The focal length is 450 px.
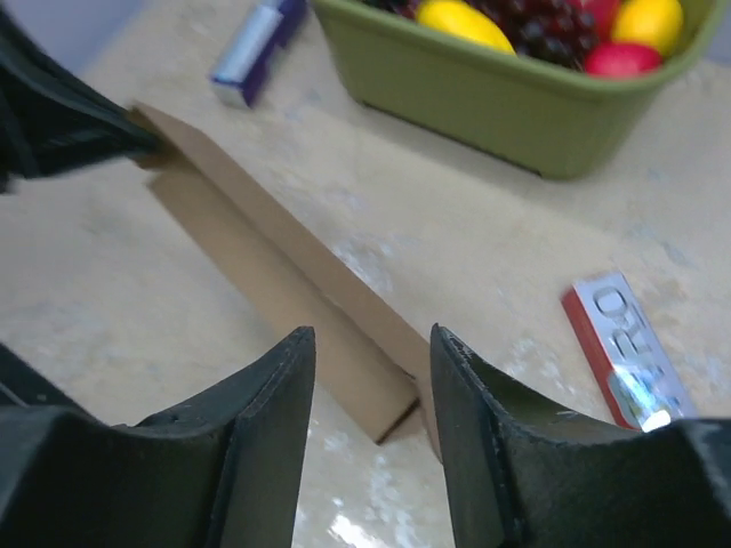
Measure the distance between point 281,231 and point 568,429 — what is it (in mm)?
250

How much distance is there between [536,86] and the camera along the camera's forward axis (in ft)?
1.196

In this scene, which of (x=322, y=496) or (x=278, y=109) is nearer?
(x=322, y=496)

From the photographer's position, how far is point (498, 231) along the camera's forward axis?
48.2cm

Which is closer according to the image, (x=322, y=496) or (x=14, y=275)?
(x=322, y=496)

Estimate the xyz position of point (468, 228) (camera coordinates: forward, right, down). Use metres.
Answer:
(0.488, 0.102, -0.056)

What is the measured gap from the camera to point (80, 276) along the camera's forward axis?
1.747ft

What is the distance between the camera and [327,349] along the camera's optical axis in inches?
11.22

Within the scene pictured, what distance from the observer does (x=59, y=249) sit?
55.1 centimetres

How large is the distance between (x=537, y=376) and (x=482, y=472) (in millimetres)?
377

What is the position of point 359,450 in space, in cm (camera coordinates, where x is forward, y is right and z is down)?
(42.2, -1.4, 16.0)

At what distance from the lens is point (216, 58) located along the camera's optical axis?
63.3 cm

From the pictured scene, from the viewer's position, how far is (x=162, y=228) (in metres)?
0.541

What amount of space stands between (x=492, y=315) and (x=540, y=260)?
78 mm

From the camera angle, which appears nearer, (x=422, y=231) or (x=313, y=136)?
(x=422, y=231)

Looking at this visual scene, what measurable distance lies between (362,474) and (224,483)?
38.2 cm

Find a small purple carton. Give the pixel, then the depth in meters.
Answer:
(257, 40), 0.578 meters

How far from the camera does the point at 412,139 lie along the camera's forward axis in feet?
1.767

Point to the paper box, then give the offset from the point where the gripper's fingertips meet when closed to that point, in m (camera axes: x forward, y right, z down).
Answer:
(286, 274), offset (0.150, -0.057, -0.022)

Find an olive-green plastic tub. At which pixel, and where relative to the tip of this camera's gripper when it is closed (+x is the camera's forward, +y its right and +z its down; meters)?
[491,103], offset (0.267, 0.110, -0.183)
